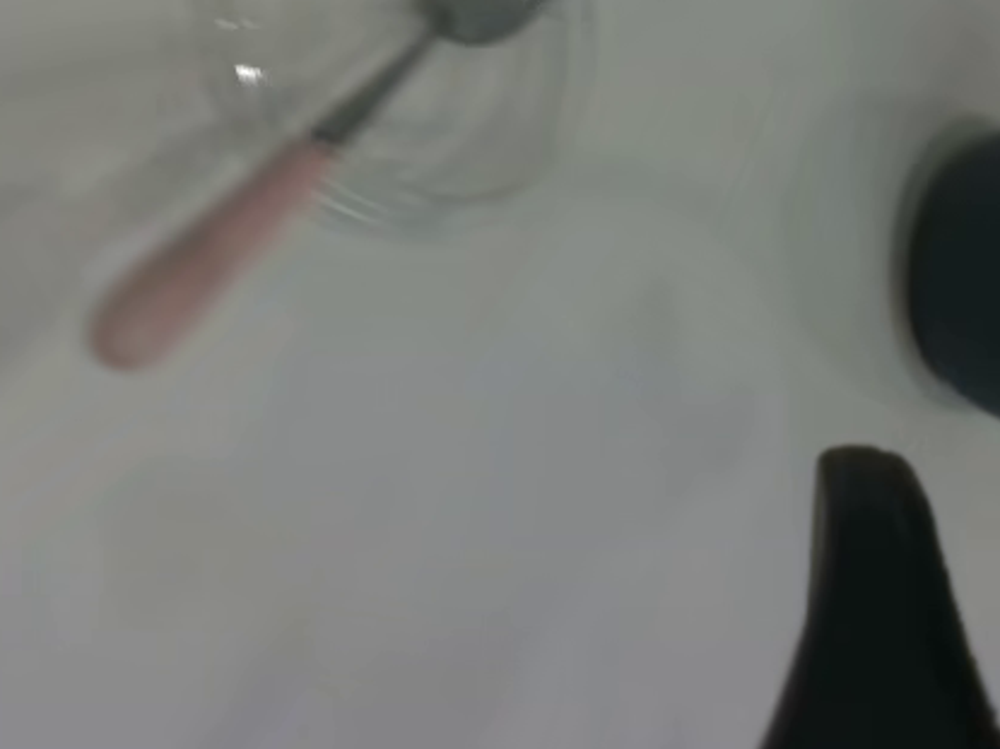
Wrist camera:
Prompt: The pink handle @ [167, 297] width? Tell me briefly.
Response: Around 1.3 centimetres across.

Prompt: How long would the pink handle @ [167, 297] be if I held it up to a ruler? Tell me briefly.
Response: close to 6.1 centimetres

